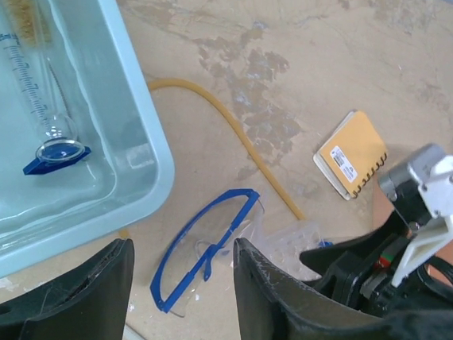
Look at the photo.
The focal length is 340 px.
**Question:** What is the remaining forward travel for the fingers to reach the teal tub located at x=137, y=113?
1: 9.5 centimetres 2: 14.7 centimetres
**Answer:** 1

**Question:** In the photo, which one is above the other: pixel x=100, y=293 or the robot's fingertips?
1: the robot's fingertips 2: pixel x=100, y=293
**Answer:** 1

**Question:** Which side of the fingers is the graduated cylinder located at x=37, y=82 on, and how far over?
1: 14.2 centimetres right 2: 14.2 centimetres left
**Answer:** 2

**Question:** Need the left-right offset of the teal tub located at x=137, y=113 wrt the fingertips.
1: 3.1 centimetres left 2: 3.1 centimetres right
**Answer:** 1

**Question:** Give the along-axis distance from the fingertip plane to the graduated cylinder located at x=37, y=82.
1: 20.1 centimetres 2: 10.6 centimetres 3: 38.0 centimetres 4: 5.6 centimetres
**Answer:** 1

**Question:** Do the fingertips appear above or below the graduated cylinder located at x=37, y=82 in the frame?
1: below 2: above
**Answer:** 1

